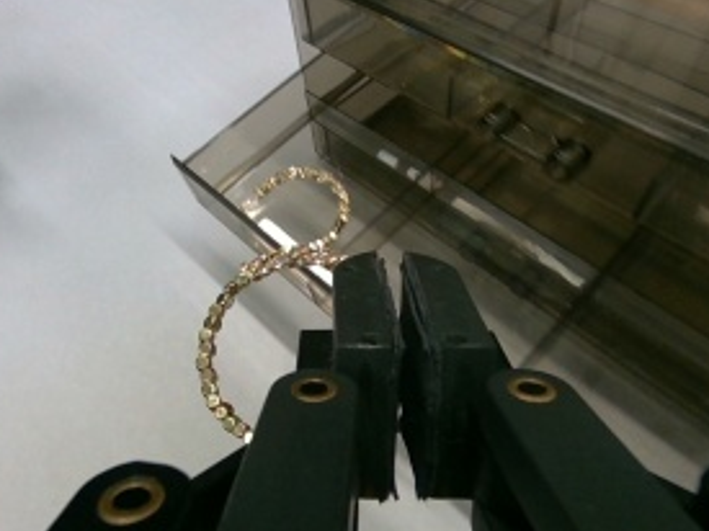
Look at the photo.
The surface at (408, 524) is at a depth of 19cm.
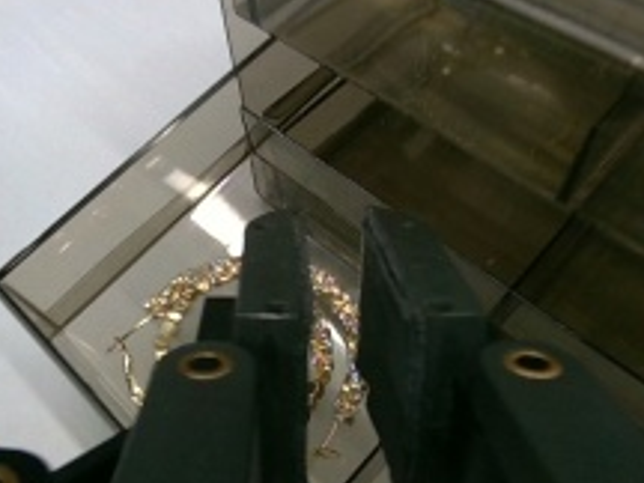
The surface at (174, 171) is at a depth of 14cm.
